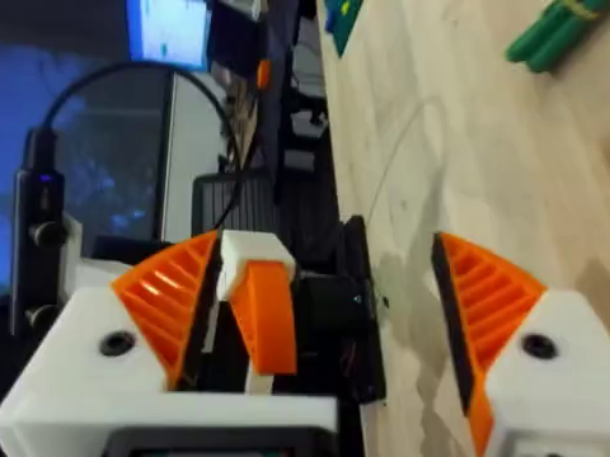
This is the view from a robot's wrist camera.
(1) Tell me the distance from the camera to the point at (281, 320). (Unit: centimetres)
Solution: 22.3
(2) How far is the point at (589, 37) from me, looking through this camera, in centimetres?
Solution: 25.0
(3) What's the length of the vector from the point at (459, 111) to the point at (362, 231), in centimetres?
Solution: 19.3
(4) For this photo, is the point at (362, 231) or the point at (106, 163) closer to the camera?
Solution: point at (362, 231)
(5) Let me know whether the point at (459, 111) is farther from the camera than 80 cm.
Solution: no
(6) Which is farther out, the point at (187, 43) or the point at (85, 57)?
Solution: point at (85, 57)
